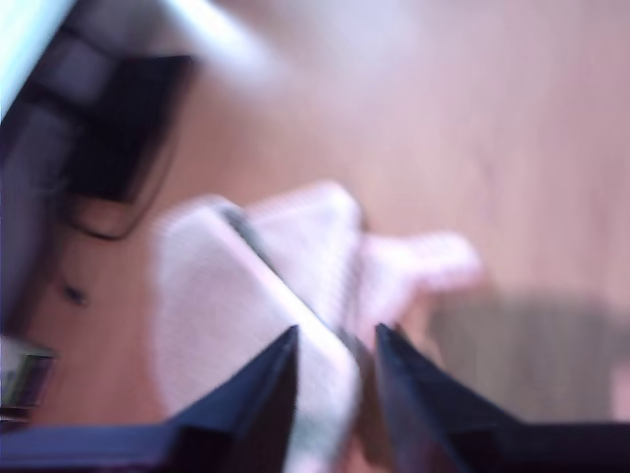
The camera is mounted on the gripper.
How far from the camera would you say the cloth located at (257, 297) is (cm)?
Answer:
28.7cm
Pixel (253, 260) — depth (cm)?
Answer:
30.4cm
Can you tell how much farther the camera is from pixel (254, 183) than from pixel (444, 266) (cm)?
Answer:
11.5cm
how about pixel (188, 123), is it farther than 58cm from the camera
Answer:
nope
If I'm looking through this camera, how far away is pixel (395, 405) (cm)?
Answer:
10.6cm
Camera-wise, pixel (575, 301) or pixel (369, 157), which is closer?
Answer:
pixel (575, 301)
